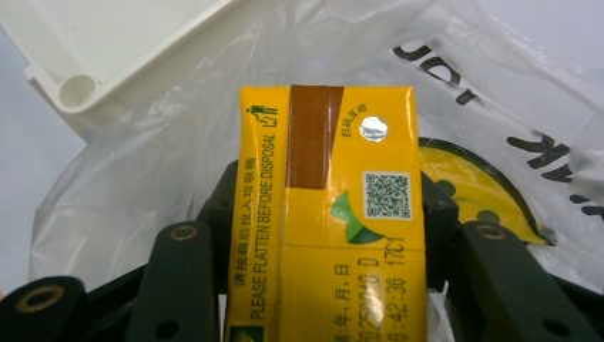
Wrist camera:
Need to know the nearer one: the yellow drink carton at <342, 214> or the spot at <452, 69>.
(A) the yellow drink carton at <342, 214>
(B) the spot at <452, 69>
A
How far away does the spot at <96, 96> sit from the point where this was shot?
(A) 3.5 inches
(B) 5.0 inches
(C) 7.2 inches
B
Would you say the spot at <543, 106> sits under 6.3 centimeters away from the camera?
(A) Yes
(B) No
B
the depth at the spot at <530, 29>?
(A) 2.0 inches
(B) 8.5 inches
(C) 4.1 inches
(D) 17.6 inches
B
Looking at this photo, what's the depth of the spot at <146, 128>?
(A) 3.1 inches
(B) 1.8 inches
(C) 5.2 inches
C
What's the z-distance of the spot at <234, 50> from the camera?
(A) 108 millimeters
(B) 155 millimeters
B
